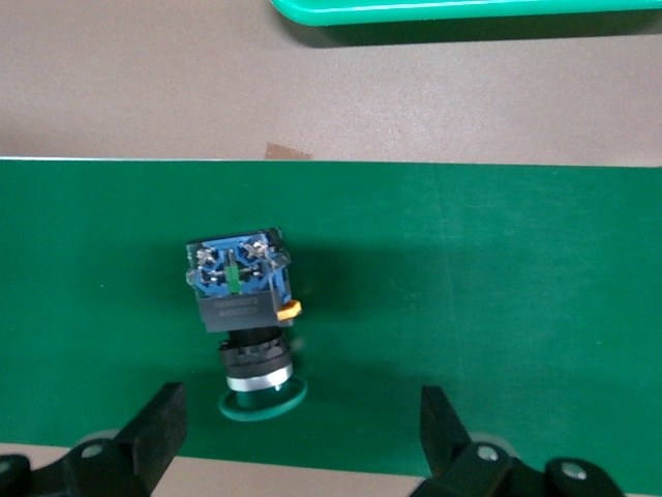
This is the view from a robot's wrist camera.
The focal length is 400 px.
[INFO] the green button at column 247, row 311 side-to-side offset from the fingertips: 2 cm left.
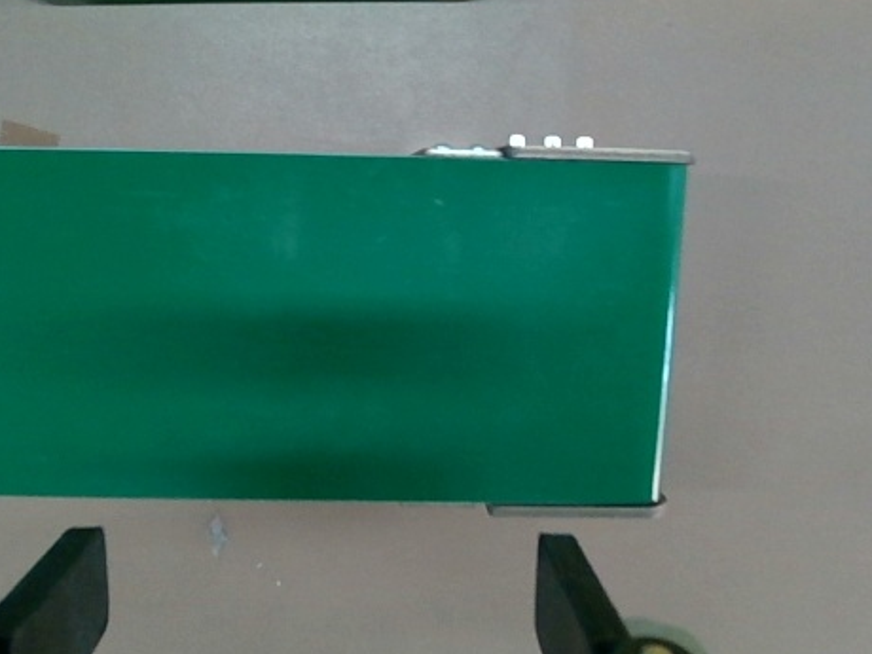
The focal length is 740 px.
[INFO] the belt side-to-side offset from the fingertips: 5 cm left.
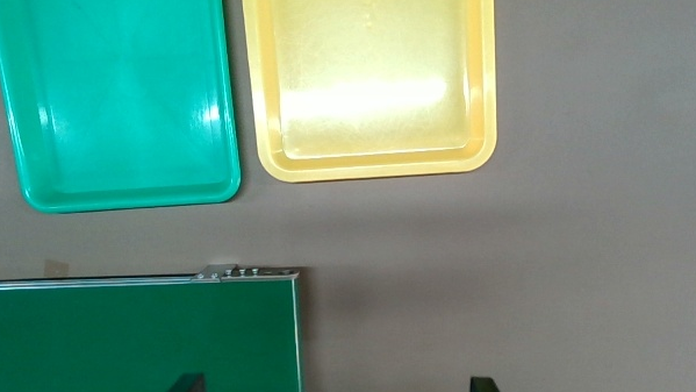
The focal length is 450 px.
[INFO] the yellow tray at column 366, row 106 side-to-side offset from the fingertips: 1 cm right.
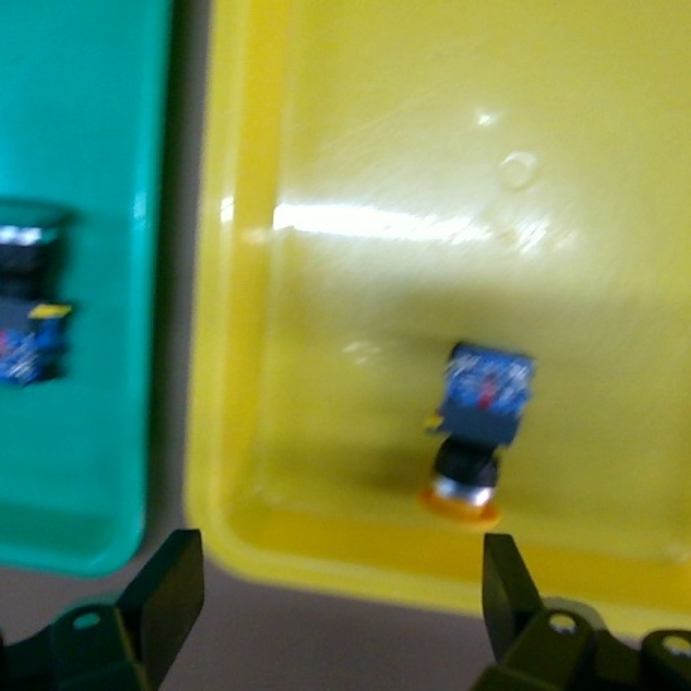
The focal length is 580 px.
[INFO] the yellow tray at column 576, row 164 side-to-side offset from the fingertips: 10 cm right.
